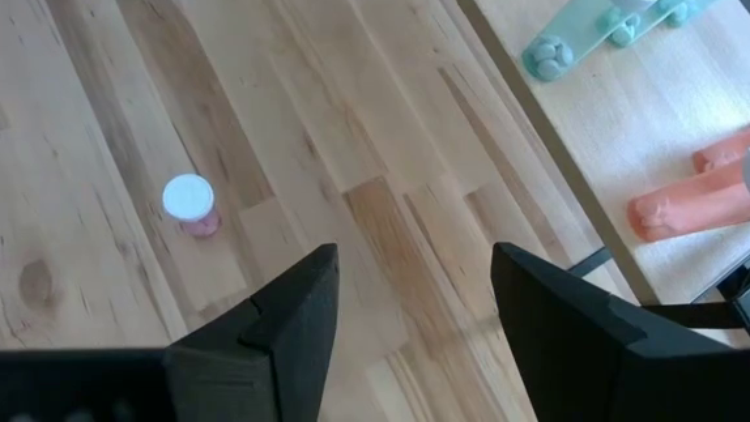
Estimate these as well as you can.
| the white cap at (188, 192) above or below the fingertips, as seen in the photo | above |
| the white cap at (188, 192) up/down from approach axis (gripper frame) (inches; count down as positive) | 1.2 |
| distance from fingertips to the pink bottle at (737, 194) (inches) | 5.1 |
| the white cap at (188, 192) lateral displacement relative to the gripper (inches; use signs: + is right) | -4.7 |
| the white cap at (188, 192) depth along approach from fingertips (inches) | 4.9 |
